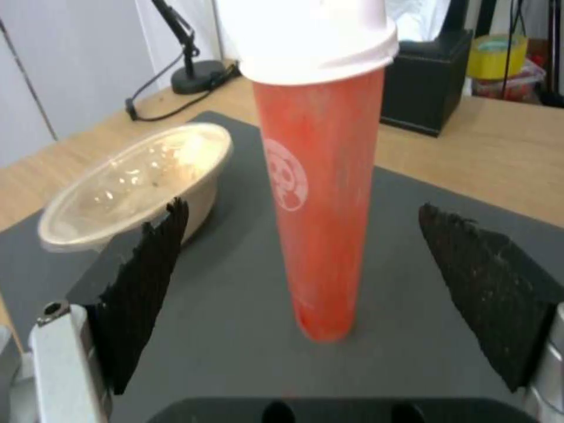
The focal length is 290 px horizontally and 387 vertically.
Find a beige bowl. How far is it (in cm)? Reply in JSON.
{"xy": [135, 182], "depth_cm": 35.7}
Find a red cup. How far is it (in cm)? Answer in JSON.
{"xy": [318, 200], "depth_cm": 15.8}
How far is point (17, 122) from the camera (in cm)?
84.8
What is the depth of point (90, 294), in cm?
7.4
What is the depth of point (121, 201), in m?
0.342
